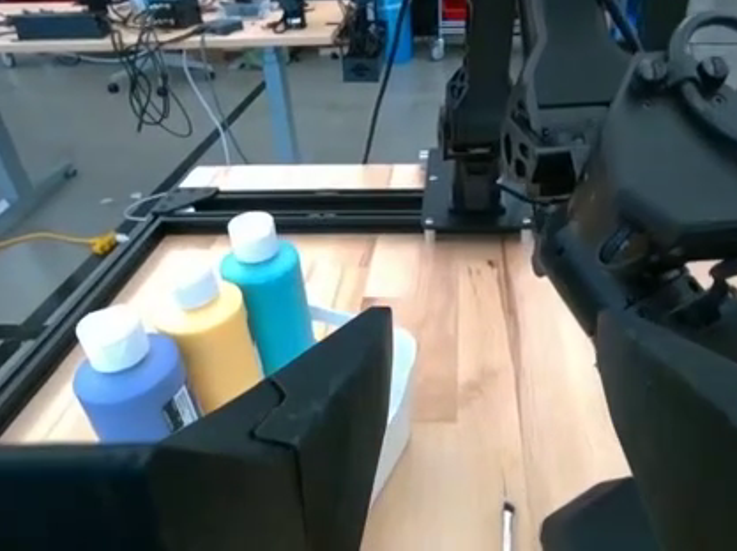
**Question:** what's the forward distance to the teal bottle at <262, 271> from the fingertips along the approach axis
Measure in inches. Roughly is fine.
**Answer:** 9 in

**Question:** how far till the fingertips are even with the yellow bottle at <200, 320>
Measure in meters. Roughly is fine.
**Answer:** 0.17 m

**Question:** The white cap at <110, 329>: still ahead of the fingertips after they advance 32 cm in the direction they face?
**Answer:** no

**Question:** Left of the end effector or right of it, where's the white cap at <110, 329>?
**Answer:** left

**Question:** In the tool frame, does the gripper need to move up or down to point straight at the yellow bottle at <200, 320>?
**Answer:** down

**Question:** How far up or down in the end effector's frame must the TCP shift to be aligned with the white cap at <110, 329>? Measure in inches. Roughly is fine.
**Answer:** down 3 in

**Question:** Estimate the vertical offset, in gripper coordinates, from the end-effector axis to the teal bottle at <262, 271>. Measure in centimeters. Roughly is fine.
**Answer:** down 8 cm

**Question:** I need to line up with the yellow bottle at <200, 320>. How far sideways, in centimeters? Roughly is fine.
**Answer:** left 14 cm

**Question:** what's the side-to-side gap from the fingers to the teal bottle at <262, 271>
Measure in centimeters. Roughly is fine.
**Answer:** left 12 cm

